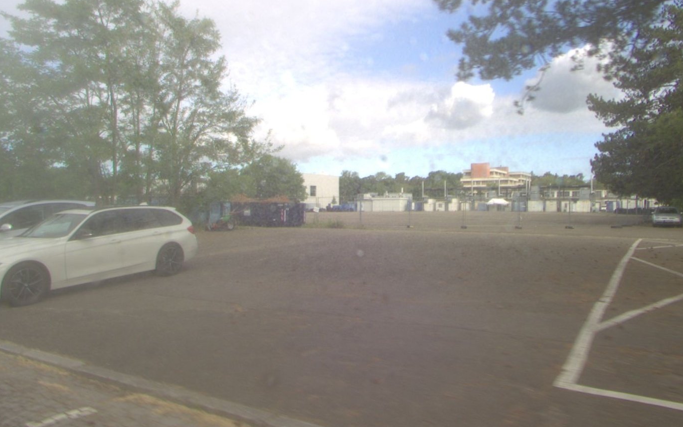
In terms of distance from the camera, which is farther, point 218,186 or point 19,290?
point 218,186

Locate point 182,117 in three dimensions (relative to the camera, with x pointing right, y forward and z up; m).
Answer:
(-8.09, 25.00, 4.71)

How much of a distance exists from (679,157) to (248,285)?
4075 cm

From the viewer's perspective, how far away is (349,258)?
12.1 metres

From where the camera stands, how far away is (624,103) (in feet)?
136

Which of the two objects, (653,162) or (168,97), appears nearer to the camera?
(168,97)

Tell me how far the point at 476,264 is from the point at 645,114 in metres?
38.4

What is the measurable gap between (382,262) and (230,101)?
1490cm

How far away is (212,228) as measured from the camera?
23.9 meters

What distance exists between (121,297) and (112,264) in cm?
114

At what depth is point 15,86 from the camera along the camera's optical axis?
51.7 ft

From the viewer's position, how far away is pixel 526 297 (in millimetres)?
7554

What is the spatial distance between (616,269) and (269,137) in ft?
56.1

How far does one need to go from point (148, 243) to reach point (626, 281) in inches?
349

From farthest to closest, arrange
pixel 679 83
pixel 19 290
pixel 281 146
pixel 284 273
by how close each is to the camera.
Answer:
pixel 679 83 > pixel 281 146 > pixel 284 273 > pixel 19 290

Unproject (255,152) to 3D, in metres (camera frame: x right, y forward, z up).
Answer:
(-3.71, 21.29, 2.55)

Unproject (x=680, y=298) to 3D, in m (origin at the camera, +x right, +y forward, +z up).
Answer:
(5.01, 7.29, -1.21)

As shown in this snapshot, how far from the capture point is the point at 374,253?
1282 cm

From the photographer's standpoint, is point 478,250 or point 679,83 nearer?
point 478,250

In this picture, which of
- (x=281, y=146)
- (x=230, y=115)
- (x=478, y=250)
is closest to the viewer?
(x=478, y=250)

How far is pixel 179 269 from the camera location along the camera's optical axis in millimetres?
10327

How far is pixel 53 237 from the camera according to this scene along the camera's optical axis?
8316 mm

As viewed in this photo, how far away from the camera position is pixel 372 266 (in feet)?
35.2
